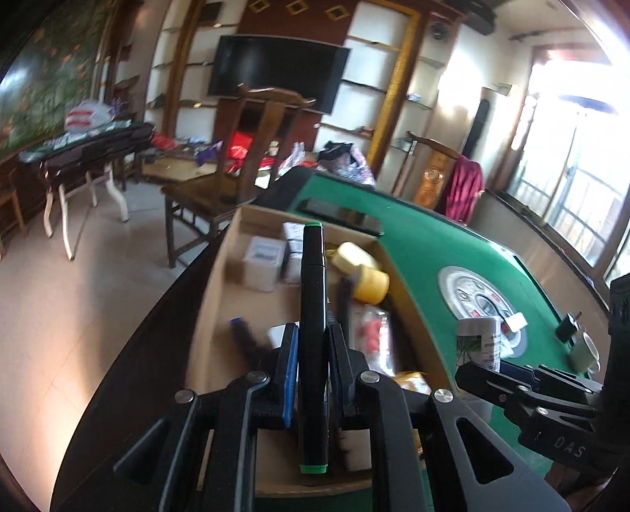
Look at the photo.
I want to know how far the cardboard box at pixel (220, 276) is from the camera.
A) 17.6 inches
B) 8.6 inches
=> B)
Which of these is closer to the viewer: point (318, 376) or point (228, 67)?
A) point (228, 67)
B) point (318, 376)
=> B)
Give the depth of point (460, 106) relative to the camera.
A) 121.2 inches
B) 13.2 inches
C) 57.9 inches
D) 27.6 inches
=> C)
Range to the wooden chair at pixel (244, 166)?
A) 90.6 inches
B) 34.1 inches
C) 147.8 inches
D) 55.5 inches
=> B)
